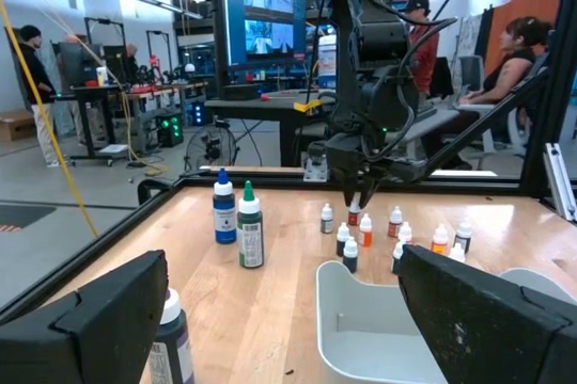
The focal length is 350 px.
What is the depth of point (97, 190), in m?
2.95
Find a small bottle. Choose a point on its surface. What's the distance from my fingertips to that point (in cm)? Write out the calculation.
Where the fingertips would meet: pixel (280, 255), depth ≈ 11.0 cm
Small bottle: pixel (222, 196), depth ≈ 49.8 cm
Ahead = object depth - fingertip depth = 49.8 - 11.0 = 38.8 cm
Right of the fingertips ≈ -4.7 cm
Down from the fingertips ≈ -1.7 cm
Distance = √(ahead² + right² + down²) = √(38.8² + (-4.7)² + (-1.7)²) = 39.1 cm
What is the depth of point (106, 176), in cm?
330.0
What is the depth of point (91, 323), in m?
0.06
